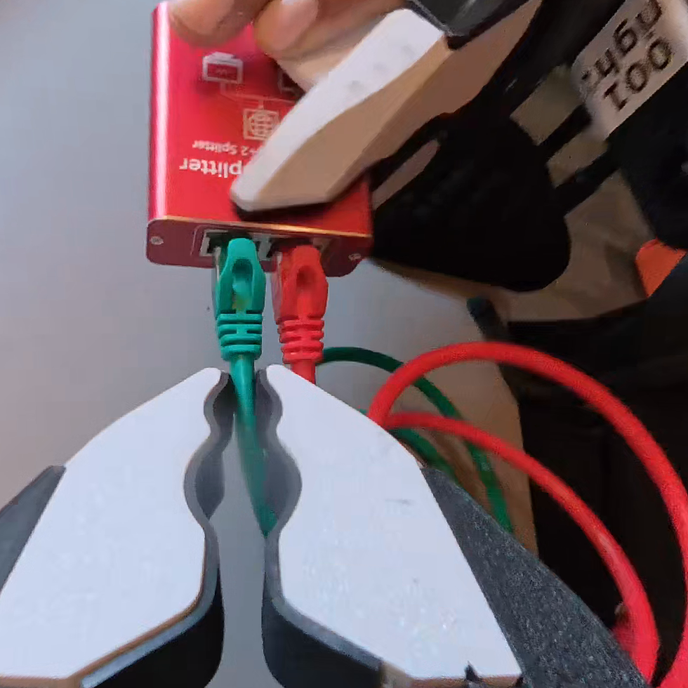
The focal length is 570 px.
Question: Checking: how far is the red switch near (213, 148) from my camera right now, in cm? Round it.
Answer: About 14 centimeters from the camera.

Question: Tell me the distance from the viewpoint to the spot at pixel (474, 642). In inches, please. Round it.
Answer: The depth is 3 inches.

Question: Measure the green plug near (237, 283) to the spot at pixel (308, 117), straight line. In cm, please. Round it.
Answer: ~4 centimeters

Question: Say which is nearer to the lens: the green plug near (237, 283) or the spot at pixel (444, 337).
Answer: The green plug near (237, 283).

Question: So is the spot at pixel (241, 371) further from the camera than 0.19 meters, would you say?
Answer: No.

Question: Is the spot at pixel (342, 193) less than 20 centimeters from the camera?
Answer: Yes.

